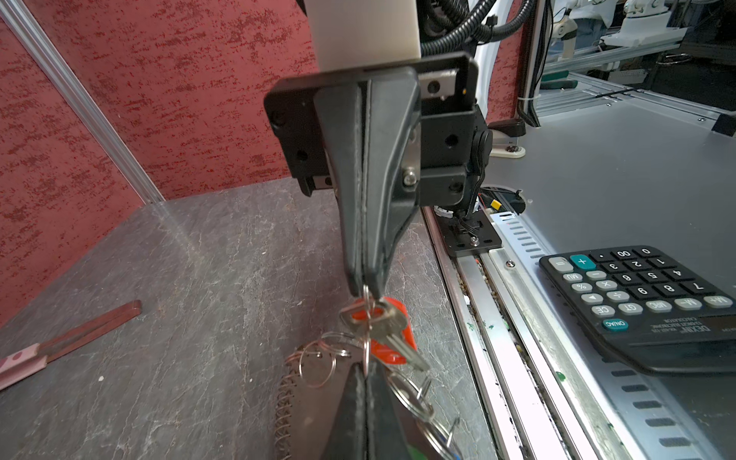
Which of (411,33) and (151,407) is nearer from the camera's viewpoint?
(411,33)

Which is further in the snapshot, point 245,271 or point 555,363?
point 245,271

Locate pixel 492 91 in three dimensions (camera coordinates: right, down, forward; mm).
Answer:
(304, -306, 620)

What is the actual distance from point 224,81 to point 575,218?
2.376 ft

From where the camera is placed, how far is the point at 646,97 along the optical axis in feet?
1.951

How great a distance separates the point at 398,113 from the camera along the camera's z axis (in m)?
0.099

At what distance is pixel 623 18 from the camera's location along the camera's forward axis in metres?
0.898

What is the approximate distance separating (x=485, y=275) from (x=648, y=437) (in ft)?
0.563

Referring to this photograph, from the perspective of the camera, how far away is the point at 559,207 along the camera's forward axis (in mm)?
381

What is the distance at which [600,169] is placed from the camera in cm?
42.9

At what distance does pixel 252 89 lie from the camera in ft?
1.985

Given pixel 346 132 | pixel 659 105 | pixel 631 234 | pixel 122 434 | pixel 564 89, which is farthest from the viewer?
pixel 564 89

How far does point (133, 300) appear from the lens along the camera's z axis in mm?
389

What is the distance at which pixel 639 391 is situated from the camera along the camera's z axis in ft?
0.670

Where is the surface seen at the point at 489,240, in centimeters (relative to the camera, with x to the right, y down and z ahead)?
(16.7, 1.6, 34.7)

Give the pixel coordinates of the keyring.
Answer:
(315,368)

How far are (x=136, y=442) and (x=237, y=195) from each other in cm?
47.2

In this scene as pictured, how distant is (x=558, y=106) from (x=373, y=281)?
0.806 m
